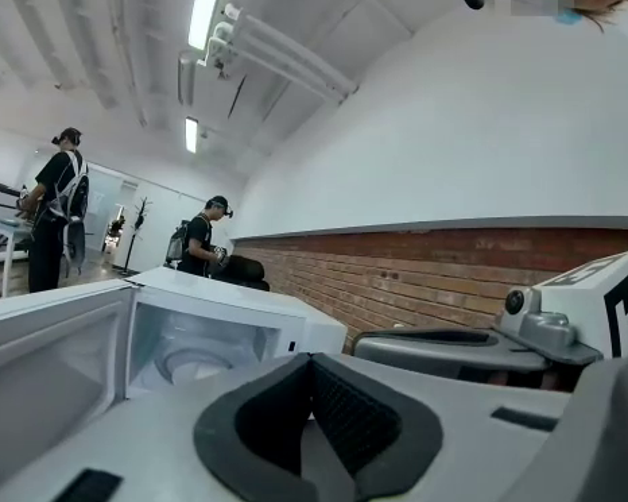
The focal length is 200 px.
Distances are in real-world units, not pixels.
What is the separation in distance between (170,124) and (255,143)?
211.4 centimetres

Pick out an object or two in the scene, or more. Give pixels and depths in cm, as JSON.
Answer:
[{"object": "plate", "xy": [192, 367], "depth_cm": 38.2}]

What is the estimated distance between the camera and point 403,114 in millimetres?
1031

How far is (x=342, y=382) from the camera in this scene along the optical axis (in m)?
0.080

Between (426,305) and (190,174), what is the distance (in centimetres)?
512.5

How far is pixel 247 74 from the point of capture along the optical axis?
6.372ft

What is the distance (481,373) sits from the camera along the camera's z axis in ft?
0.229

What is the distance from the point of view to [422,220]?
801 millimetres

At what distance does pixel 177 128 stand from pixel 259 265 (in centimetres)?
416.2

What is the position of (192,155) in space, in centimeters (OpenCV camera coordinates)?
(-283.9, -224.9, 408.2)

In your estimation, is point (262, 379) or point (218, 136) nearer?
point (262, 379)

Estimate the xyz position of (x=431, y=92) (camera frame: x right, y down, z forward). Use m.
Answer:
(0.659, -0.876, 0.878)

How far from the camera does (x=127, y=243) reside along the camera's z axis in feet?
11.176

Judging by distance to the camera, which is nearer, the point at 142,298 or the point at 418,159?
the point at 142,298

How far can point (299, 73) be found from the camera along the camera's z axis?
151.9 cm

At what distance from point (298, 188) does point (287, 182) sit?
395 millimetres

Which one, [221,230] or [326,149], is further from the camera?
[221,230]

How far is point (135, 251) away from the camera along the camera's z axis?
137.44 inches
